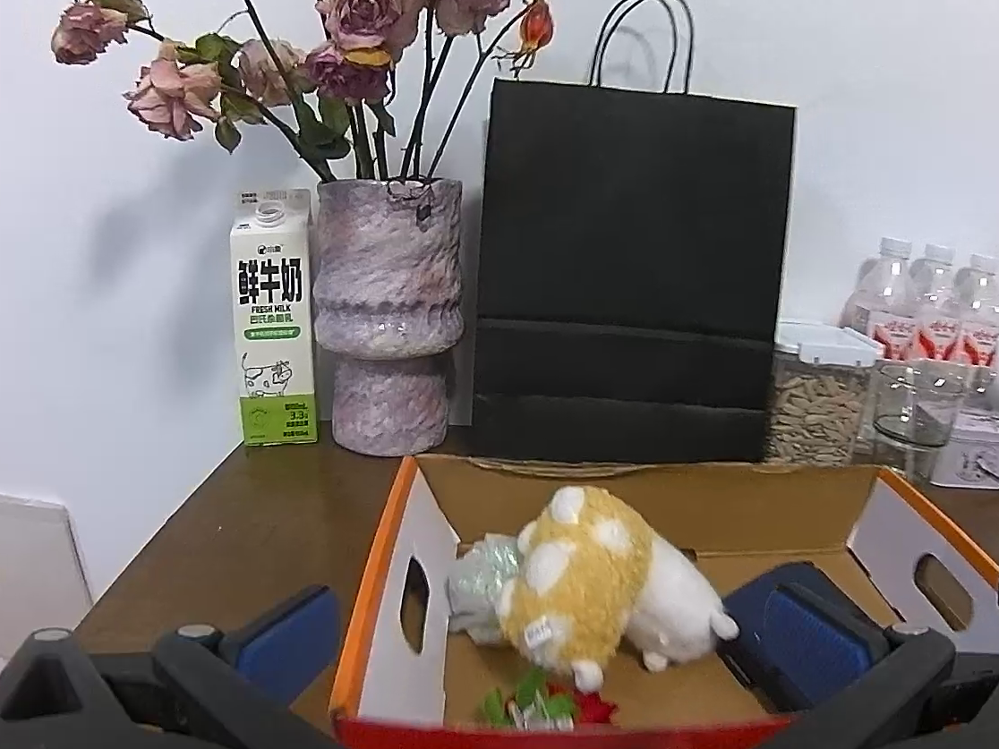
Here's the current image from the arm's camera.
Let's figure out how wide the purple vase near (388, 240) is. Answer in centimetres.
~12.7 cm
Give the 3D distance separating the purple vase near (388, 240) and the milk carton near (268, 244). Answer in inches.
~4.7 in
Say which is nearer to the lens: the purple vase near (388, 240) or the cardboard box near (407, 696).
the cardboard box
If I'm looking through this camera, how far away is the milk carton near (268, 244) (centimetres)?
~53.0 cm
